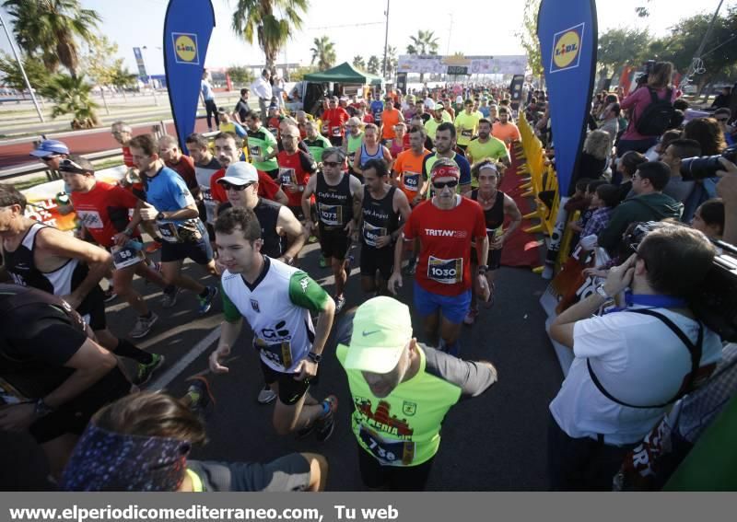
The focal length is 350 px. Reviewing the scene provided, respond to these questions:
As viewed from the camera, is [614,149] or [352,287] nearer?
[352,287]

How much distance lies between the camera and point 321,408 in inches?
118

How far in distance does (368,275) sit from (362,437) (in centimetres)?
255

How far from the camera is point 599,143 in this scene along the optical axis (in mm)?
5133

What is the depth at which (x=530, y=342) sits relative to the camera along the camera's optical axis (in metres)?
4.26

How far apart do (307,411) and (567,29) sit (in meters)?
5.12

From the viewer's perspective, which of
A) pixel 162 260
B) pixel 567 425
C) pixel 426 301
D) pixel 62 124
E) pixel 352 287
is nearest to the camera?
pixel 567 425

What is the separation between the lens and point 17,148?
52.4ft

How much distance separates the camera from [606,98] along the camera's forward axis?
31.8ft

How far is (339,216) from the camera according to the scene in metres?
4.60

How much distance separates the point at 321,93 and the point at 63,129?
1485 cm

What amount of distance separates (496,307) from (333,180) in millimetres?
2850

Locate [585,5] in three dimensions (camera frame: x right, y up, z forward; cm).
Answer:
(238, 281, 390)

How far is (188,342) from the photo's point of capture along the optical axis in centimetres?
427

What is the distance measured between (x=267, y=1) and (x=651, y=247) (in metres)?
22.1

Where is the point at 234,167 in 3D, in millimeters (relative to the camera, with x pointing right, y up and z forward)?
(-1388, 973, 3674)

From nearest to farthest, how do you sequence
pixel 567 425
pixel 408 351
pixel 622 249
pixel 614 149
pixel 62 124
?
pixel 408 351
pixel 567 425
pixel 622 249
pixel 614 149
pixel 62 124

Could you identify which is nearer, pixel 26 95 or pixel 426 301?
pixel 426 301

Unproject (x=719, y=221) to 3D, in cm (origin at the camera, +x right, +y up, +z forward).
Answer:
(261, 29, 263)

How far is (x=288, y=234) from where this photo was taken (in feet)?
12.6

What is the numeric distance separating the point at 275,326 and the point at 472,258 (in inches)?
102

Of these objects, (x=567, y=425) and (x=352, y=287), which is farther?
(x=352, y=287)

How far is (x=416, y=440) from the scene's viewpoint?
1.92m
